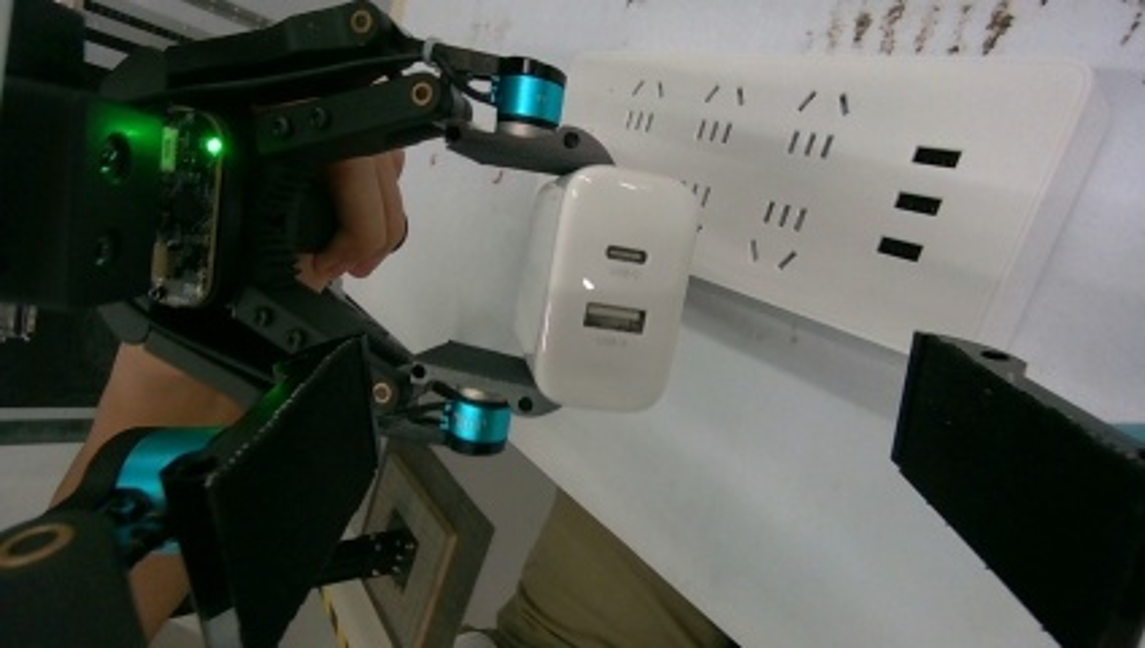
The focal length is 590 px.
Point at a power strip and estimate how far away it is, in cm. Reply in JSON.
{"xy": [881, 171], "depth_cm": 18.0}
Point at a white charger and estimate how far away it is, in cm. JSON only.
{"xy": [614, 214], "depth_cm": 11.0}
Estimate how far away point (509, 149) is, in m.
0.13
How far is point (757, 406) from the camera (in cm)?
23.6
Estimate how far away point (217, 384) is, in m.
0.14
